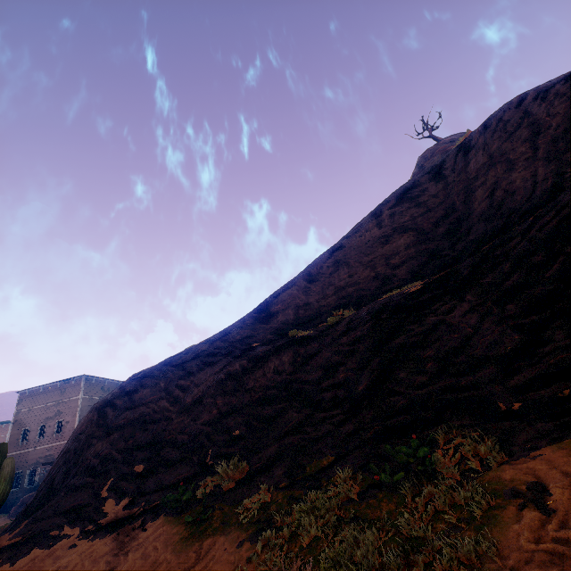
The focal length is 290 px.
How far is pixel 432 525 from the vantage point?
2.98 meters

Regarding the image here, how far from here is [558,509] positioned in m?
2.28

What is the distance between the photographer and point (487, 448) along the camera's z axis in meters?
3.58

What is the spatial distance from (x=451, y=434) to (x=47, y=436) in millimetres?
37690

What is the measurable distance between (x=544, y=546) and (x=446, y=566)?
2.39 ft

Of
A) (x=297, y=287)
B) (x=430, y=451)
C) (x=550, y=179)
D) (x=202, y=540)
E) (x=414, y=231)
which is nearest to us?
(x=430, y=451)

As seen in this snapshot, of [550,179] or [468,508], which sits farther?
[550,179]

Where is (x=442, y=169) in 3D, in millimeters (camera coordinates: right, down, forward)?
(7369, -5406, 13359)

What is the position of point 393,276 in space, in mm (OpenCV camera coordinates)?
(4445, -387, 11805)

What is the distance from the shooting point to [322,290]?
1413 centimetres

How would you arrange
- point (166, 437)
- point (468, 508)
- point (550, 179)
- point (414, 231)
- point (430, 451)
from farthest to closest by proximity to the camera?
point (414, 231) → point (166, 437) → point (550, 179) → point (430, 451) → point (468, 508)

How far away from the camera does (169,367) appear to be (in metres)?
13.3

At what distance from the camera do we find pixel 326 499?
421 cm

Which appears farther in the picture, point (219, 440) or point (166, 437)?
point (166, 437)

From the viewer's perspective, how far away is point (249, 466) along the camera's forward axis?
21.3 ft

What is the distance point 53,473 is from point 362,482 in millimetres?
11795

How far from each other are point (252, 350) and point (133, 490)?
5447mm

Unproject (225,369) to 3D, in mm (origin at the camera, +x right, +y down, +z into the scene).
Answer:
(-2253, 3154, 10680)

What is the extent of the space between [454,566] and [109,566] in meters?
5.58

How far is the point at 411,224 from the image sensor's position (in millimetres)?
12891

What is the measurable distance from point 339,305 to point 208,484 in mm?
8284

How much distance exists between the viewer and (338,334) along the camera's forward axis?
9172 millimetres

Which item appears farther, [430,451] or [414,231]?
[414,231]
